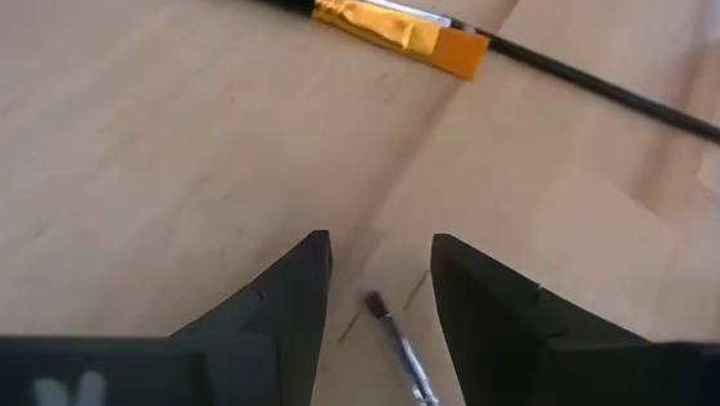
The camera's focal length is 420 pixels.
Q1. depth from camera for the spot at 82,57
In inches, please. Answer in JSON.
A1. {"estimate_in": 4.2}

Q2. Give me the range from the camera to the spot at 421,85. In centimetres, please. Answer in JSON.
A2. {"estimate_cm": 13.5}

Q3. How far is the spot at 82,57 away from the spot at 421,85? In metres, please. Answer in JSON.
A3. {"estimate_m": 0.098}

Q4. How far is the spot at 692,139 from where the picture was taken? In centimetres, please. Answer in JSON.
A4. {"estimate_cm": 16.3}

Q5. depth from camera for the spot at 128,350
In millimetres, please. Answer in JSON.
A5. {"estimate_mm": 34}

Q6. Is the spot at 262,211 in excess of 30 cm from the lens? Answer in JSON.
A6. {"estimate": false}

